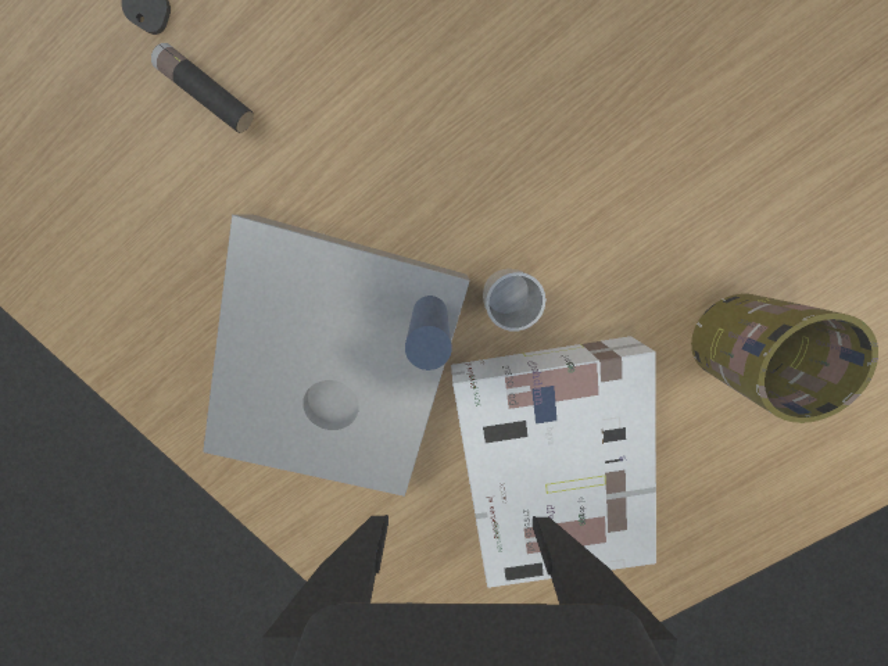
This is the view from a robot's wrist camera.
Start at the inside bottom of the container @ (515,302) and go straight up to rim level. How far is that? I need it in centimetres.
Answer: Around 2.8 cm
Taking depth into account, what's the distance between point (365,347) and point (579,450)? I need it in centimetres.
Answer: Around 15.1 cm
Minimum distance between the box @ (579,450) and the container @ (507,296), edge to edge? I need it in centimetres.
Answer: Around 2.7 cm
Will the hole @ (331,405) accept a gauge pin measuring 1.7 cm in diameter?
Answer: Yes
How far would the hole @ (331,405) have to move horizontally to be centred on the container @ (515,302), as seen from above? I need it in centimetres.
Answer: Around 13.1 cm
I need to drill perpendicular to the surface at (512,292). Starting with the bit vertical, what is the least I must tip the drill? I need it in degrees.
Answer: Around 0°
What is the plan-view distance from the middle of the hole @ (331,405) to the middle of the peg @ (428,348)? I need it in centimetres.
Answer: Around 8.7 cm
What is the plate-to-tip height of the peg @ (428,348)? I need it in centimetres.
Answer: Around 6.5 cm
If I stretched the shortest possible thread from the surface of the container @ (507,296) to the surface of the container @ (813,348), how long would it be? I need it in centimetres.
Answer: Around 11.3 cm
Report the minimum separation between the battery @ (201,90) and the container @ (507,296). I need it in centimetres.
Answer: Around 16.2 cm
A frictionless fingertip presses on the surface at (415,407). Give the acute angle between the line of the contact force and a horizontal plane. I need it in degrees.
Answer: Around 90°
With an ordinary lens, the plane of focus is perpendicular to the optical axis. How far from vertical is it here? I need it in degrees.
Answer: Around 73°
